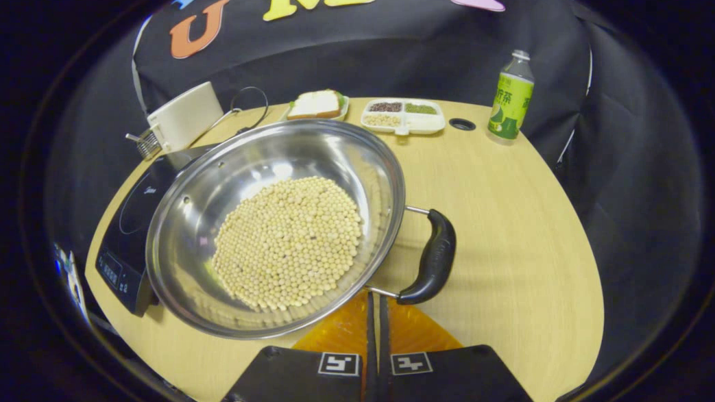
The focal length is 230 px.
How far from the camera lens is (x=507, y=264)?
18.1 centimetres

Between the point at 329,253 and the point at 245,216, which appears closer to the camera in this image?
the point at 329,253

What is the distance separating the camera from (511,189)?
0.254 meters

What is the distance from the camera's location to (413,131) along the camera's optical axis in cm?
36.8

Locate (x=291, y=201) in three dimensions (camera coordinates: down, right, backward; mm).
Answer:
(0, -78, -251)

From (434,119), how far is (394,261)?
33.1 cm

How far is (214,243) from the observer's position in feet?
0.732

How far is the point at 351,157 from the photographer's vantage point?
0.787 feet

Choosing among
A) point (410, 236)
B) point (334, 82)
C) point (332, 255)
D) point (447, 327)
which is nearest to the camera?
point (447, 327)

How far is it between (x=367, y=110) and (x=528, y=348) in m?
0.530

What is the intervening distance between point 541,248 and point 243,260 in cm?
33.4

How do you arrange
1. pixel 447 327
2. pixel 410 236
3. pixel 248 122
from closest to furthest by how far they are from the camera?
pixel 447 327
pixel 410 236
pixel 248 122

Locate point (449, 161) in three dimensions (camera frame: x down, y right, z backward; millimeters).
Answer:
(-70, 140, -314)

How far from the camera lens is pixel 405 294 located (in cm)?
11.7

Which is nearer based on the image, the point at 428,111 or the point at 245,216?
the point at 245,216

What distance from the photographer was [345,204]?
23.6 cm

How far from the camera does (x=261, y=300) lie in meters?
0.171

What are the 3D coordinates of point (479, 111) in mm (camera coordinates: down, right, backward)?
(-260, 299, -449)

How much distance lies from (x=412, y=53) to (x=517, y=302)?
0.709 m

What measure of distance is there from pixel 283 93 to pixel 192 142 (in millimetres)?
363

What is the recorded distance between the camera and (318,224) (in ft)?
0.743

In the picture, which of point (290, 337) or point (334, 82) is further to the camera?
point (334, 82)

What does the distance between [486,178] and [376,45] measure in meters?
0.558
